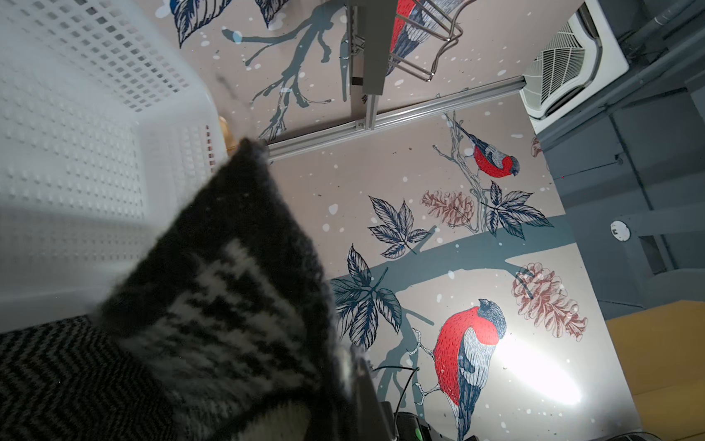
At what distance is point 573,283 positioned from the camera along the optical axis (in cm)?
87.7

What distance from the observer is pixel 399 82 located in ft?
2.599

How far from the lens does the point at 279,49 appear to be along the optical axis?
57.9 centimetres

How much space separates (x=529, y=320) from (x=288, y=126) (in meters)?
0.932

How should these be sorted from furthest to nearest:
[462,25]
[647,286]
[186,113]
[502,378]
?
[647,286]
[502,378]
[462,25]
[186,113]

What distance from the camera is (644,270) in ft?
6.780

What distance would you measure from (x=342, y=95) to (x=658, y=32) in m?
2.121

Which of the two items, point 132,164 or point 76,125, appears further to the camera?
point 132,164

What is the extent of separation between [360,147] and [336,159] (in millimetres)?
90

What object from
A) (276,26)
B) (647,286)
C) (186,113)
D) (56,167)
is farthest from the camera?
(647,286)

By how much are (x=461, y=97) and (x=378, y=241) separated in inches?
20.79

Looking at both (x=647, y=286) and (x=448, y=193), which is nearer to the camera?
(x=448, y=193)

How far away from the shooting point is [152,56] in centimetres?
30.7

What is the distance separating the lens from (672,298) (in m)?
1.769

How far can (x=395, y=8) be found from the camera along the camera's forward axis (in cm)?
31.4

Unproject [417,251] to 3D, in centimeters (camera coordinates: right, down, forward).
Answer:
(20.3, 9.0, 89.4)

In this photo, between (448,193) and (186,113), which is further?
(448,193)

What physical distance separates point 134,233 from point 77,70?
17.3cm

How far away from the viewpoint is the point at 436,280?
885mm

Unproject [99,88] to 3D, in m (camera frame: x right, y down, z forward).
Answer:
(-0.294, -0.144, 0.308)

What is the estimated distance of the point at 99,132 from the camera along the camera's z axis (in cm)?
30.8

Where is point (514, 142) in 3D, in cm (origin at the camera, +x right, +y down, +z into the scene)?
(53.1, -24.0, 92.9)

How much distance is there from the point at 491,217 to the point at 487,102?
0.367 metres
